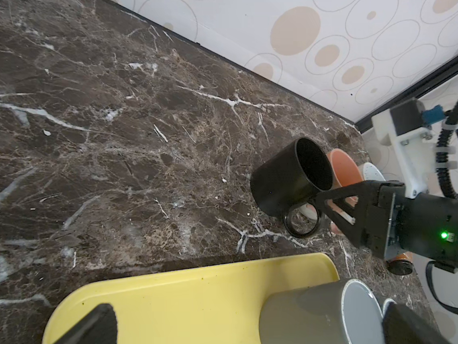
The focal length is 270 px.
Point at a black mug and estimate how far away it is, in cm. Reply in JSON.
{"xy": [285, 182], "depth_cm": 36.6}
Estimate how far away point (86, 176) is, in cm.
27.0
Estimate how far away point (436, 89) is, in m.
0.74
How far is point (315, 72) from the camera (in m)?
0.66
